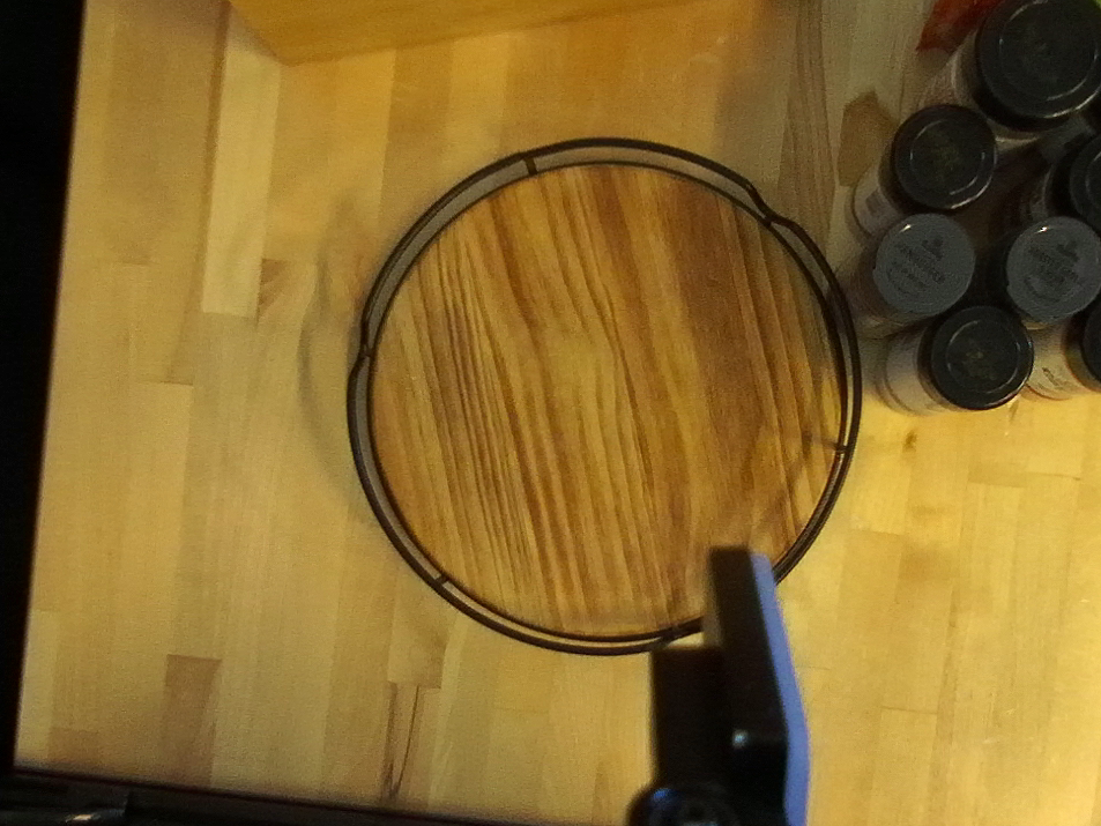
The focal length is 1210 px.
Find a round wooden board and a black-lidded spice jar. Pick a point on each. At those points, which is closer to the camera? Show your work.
Round wooden board: pixel (605, 401), depth ~ 58.6 cm
Black-lidded spice jar: pixel (960, 358), depth ~ 50.0 cm
Compare the depths: 50.0 < 58.6
Closer to the camera: black-lidded spice jar
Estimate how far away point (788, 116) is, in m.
0.60
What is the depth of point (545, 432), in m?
0.59
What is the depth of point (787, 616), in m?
0.61
